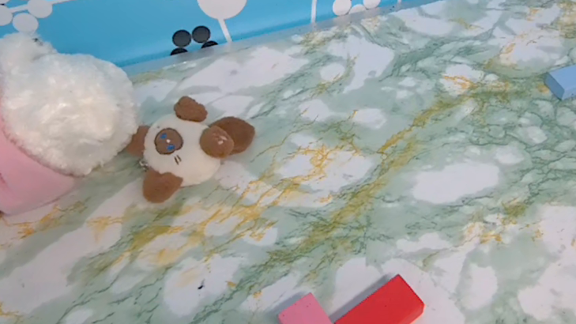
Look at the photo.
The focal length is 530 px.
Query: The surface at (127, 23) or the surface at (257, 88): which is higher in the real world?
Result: The surface at (127, 23) is higher.
